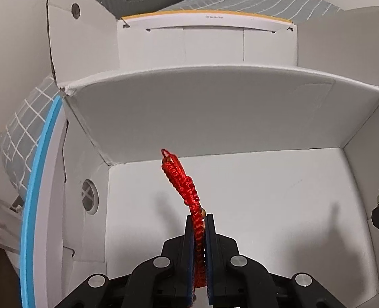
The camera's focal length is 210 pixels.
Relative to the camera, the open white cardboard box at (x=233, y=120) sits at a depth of 19.4 centimetres.
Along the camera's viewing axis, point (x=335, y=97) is 16.8 centimetres out.
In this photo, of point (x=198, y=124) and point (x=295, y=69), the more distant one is point (x=198, y=124).
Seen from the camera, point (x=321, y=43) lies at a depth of 26.6 centimetres.
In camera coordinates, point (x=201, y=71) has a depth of 14.6 centimetres.
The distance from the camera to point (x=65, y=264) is 11.1 centimetres.
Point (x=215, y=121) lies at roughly 19.4 centimetres from the camera.
